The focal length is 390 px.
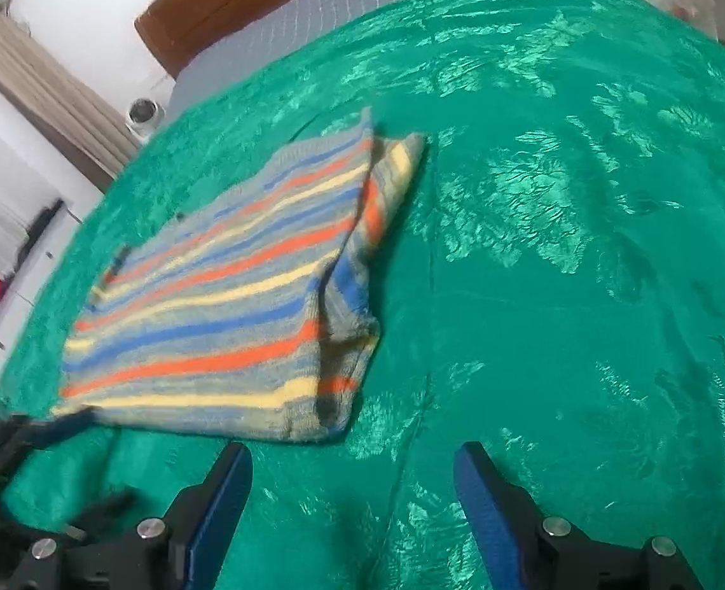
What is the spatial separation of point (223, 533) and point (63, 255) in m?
1.208

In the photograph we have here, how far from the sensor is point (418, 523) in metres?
0.126

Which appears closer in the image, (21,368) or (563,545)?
(563,545)

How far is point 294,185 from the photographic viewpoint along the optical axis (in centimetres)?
31.7

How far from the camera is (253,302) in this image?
0.243m

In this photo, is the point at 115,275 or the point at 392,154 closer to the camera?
the point at 392,154

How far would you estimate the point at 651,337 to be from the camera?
0.124 metres

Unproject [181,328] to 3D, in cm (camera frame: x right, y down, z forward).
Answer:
(-13.8, 2.2, 27.8)

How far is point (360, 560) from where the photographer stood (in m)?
0.125

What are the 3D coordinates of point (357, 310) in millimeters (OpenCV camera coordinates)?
(-3, 8, 197)

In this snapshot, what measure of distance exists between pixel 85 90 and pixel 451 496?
118.17 inches

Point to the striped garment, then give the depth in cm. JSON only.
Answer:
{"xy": [217, 306], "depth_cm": 26.6}

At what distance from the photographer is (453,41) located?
401mm

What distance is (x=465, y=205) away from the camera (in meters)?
0.219

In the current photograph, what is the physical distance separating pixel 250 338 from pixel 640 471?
206 millimetres

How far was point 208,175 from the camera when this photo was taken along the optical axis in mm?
506

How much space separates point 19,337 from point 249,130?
845mm

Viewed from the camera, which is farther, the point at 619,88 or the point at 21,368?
the point at 21,368
